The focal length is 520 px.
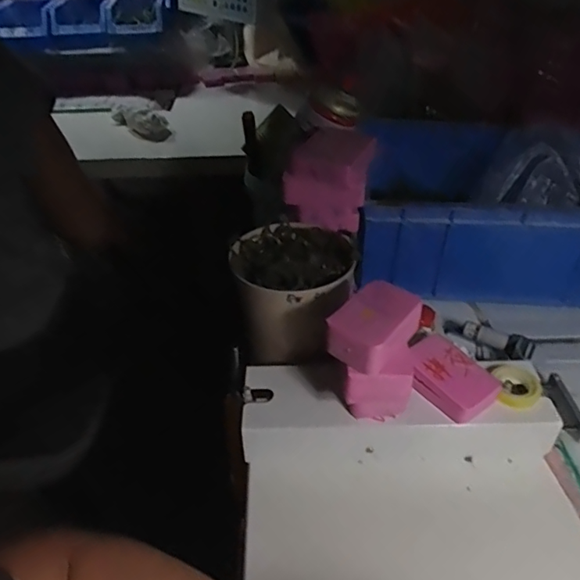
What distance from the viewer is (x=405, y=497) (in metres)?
0.412

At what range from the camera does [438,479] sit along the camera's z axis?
423 millimetres

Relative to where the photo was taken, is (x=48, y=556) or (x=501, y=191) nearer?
(x=48, y=556)

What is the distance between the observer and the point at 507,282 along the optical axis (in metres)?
0.576

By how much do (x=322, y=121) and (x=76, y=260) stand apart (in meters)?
0.482

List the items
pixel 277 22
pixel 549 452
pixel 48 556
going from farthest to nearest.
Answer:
pixel 277 22, pixel 549 452, pixel 48 556

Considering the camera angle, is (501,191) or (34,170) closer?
(501,191)

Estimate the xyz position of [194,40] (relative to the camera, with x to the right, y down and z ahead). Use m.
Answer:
(-0.242, -0.632, 1.321)

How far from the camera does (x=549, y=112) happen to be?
0.949 m

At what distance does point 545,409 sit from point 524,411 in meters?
0.017

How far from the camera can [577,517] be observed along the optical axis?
39.5 cm

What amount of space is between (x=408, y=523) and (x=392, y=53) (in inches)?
35.62

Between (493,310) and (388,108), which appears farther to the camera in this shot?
(388,108)

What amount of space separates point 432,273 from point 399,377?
0.230 metres

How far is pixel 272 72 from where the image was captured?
136.7 cm

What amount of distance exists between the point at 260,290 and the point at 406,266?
20.8 cm

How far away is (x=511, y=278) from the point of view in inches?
22.49

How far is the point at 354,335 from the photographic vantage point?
371 mm

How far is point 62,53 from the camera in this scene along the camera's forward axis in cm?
122.5

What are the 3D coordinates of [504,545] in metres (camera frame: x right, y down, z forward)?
(0.158, 0.188, 0.385)

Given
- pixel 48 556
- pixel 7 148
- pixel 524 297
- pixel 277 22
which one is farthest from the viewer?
pixel 277 22

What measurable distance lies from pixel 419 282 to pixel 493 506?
0.251 metres

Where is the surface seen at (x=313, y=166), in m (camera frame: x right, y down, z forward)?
(0.022, -0.115, 0.487)
